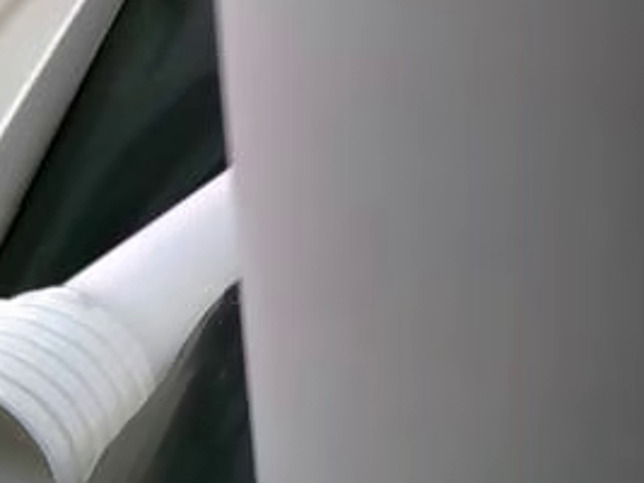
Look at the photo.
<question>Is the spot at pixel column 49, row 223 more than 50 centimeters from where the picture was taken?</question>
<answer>No.</answer>
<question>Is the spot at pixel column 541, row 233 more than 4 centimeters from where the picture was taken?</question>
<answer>Yes.</answer>
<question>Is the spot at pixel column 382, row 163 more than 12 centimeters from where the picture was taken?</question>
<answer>No.</answer>
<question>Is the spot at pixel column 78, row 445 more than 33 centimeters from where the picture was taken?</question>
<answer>No.</answer>
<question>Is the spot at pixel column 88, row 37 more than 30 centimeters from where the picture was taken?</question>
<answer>Yes.</answer>
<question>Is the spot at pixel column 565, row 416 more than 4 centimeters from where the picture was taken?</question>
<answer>Yes.</answer>
